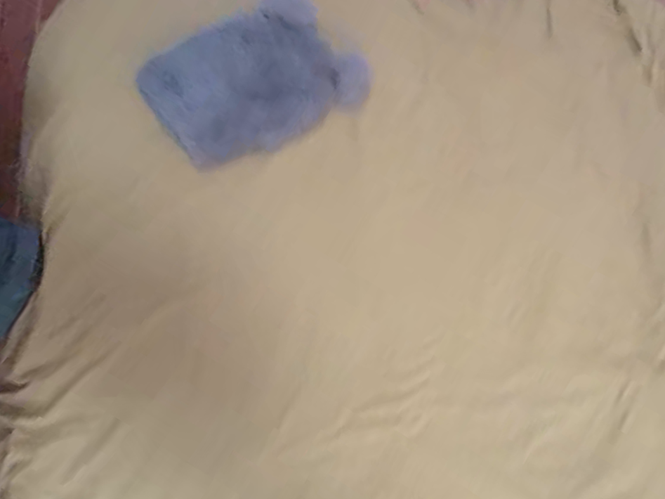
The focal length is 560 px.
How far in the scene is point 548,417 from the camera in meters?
0.779

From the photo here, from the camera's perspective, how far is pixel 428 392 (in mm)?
791

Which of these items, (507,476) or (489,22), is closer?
(507,476)

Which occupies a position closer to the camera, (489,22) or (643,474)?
(643,474)

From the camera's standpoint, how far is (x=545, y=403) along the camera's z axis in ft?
2.572

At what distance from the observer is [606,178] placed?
2.835 feet

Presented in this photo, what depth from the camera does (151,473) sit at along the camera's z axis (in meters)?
0.755

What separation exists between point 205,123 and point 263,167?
11.0 cm

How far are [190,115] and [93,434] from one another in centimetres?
45.7

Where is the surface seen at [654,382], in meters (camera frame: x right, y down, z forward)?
(0.449, 0.186, 0.773)

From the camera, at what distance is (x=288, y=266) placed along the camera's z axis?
840mm

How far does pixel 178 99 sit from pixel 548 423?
69.2 cm

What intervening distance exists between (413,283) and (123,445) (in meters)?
0.463

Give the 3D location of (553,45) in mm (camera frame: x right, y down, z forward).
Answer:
(359, -331, 893)

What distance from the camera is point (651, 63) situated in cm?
86.7

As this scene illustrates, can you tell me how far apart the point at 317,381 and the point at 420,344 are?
159 millimetres

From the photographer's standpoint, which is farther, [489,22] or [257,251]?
[489,22]

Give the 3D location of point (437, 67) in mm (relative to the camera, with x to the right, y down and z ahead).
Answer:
(172, -298, 906)

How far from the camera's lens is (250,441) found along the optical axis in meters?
0.781

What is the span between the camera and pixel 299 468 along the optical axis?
0.763m

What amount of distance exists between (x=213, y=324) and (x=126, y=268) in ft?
0.495
